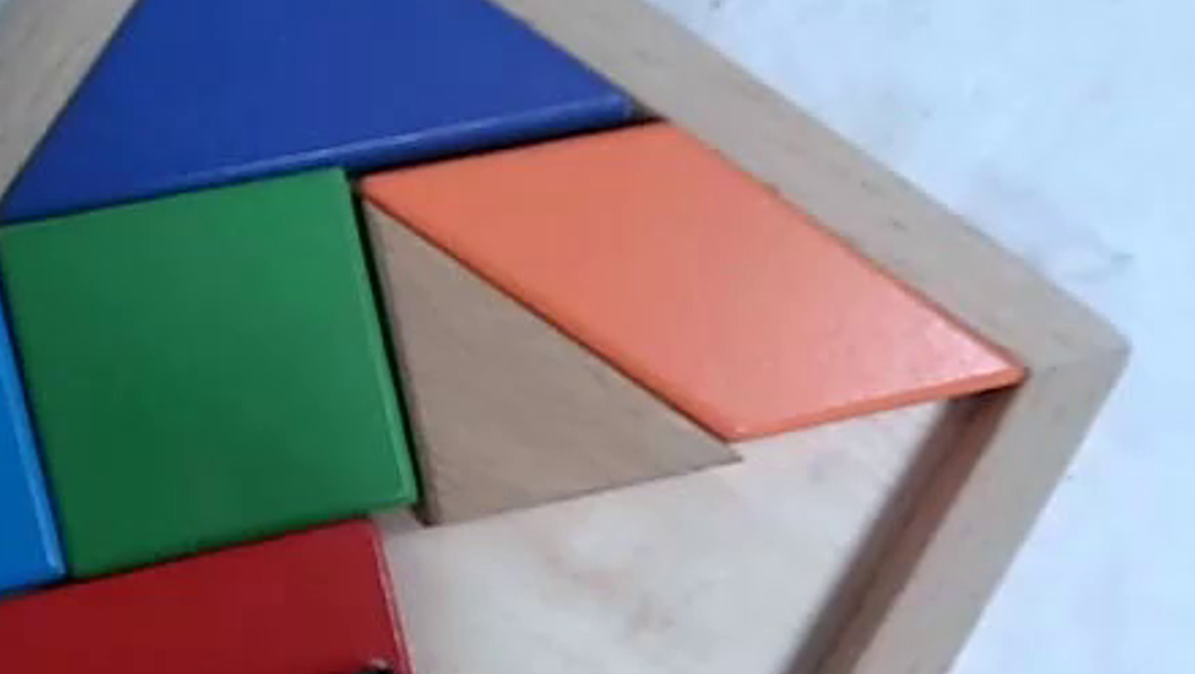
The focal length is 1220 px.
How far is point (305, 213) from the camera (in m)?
0.135
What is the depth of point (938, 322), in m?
0.147
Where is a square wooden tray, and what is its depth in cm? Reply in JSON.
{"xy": [737, 634], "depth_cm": 14.9}
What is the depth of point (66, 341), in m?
0.132
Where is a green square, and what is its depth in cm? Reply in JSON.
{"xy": [202, 343], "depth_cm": 13.4}
